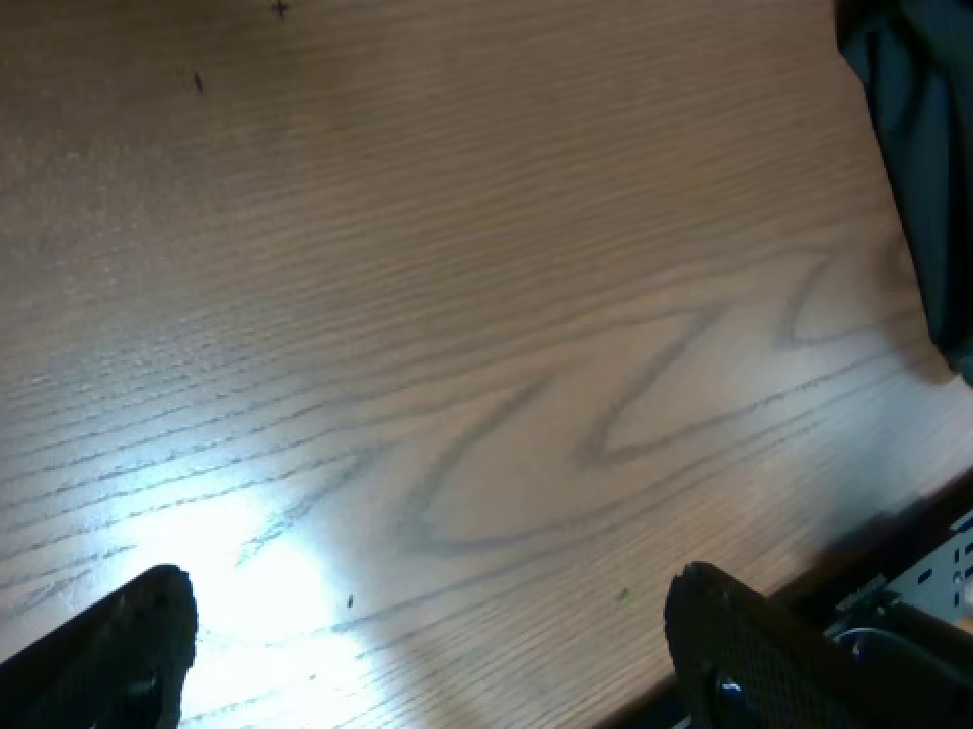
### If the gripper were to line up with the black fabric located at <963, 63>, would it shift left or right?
right

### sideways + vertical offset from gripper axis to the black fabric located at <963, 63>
right: 28.4 centimetres, then up: 6.4 centimetres

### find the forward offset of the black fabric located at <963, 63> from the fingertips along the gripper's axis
31.5 centimetres

